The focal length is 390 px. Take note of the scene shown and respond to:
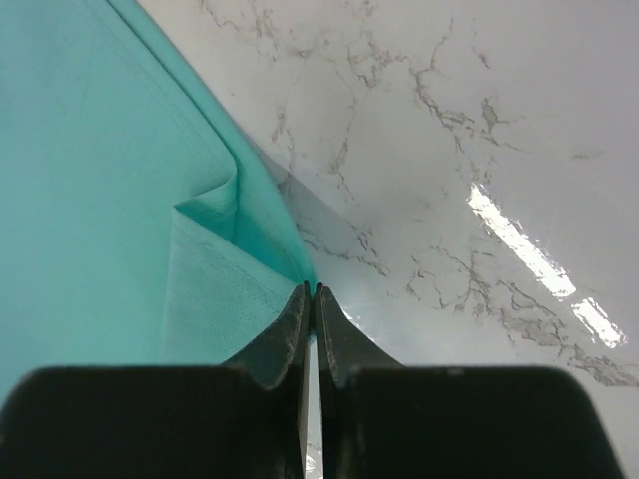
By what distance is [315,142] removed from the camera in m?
0.183

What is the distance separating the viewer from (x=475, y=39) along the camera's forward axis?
0.158m

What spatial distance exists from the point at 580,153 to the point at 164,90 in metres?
0.194

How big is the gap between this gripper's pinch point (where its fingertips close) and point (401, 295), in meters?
0.055

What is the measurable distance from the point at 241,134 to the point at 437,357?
0.144 m

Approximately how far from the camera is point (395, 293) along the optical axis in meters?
0.185

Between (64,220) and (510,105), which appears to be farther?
(64,220)

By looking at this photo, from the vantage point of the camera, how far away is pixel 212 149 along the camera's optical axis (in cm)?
19.6

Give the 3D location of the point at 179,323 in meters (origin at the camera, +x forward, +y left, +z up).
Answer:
(0.211, 0.075, -0.045)

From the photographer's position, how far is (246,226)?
0.644ft

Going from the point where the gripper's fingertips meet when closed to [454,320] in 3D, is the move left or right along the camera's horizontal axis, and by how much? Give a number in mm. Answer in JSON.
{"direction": "right", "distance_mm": 65}

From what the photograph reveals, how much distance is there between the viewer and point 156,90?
0.201 metres

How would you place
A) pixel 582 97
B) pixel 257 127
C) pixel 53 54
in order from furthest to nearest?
pixel 53 54
pixel 257 127
pixel 582 97

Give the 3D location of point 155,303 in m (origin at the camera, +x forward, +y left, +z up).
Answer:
(0.220, 0.092, -0.036)

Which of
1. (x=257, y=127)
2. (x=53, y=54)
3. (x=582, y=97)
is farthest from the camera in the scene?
(x=53, y=54)

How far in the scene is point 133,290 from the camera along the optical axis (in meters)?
0.223

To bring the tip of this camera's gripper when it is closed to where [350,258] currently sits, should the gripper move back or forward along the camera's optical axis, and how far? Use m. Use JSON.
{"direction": "forward", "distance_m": 0.039}

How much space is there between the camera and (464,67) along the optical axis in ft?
0.528

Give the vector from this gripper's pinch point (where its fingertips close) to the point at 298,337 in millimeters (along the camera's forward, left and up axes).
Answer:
(-55, 3, -3)

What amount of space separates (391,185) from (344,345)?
105 mm

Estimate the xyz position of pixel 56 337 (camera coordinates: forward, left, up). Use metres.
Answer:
(0.246, 0.167, -0.062)

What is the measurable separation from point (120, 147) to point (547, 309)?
22.7 centimetres

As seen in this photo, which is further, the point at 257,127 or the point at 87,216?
the point at 87,216

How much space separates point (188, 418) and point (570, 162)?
0.572ft

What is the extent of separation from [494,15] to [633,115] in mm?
66

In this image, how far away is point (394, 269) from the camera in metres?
0.183

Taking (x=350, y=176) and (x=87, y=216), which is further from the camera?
(x=87, y=216)
